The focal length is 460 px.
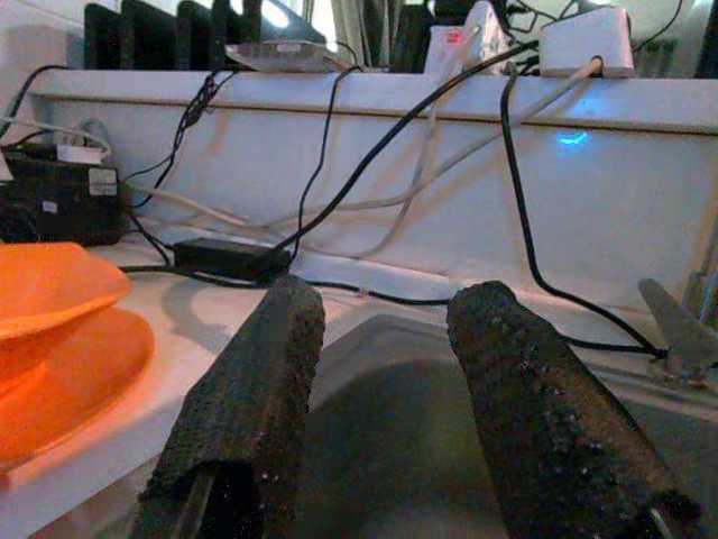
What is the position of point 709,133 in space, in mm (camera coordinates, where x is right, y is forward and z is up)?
(293, 371, 111)

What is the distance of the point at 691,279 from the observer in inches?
14.03

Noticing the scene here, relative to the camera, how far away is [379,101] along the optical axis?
46.9 cm

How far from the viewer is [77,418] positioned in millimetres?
221

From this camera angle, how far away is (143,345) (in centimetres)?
30.4

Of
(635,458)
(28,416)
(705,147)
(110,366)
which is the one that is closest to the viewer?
(635,458)

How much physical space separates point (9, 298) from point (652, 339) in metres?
0.51

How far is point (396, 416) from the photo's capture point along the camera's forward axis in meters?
0.35

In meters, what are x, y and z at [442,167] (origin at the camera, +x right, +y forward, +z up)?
(0.078, 0.410, 0.090)

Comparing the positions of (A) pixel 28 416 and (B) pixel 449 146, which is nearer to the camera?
(A) pixel 28 416

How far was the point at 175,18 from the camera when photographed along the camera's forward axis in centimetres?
68.6

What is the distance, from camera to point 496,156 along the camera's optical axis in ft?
1.42

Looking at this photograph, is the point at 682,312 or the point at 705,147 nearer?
the point at 682,312

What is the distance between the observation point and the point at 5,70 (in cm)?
66.6

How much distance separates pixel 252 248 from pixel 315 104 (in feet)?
0.60

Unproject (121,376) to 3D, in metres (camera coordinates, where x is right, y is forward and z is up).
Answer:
(-0.139, 0.266, -0.065)

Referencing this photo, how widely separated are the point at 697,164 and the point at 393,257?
291 mm

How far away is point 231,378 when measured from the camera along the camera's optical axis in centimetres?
6.7

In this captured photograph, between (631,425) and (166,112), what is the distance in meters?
0.66

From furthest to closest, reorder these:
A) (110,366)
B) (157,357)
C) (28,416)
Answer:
(157,357) → (110,366) → (28,416)

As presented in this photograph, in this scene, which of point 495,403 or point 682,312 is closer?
point 495,403

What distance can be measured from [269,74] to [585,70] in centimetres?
33.0
